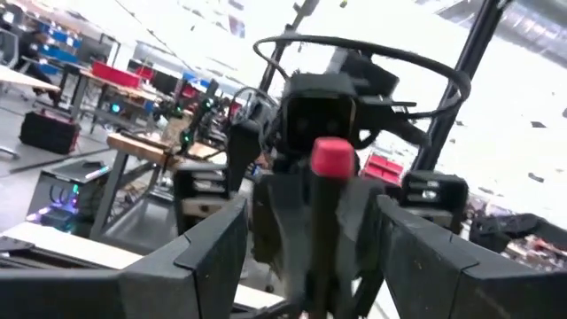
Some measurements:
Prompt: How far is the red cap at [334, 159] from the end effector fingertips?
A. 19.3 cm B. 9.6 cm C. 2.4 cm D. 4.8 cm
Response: C. 2.4 cm

